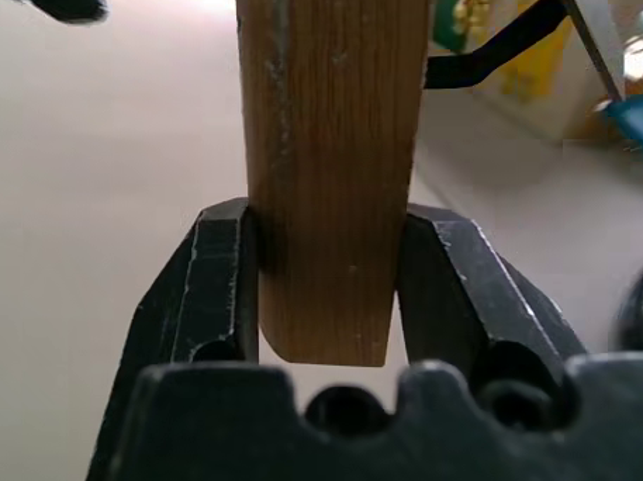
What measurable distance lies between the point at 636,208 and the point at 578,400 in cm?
35.2

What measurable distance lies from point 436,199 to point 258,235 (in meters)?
0.274

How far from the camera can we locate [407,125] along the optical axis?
0.287ft

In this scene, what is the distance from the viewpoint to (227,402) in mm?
62

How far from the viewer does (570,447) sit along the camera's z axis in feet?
0.193

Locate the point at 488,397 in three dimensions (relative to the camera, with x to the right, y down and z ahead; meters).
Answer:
(0.020, 0.018, 0.068)

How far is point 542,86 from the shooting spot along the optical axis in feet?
1.443

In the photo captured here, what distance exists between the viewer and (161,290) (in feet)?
0.241

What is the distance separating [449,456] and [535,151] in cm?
40.6

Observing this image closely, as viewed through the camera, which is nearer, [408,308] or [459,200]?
[408,308]

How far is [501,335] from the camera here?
6.9 centimetres

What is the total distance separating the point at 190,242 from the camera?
8.5 cm

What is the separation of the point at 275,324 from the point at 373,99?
0.051m

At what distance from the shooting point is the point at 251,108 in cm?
8.8

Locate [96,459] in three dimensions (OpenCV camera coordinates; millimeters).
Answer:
(-27, 26, 66)

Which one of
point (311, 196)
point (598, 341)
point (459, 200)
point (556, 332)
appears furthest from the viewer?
point (459, 200)

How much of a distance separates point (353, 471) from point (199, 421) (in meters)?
0.017

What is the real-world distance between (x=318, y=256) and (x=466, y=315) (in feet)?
0.119

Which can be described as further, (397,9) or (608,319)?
(608,319)

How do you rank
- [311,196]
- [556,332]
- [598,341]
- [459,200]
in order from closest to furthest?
[556,332] < [311,196] < [598,341] < [459,200]

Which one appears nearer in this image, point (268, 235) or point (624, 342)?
point (268, 235)

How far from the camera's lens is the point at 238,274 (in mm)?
74

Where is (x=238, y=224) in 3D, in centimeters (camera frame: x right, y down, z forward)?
(-1.4, -0.3, 9.1)
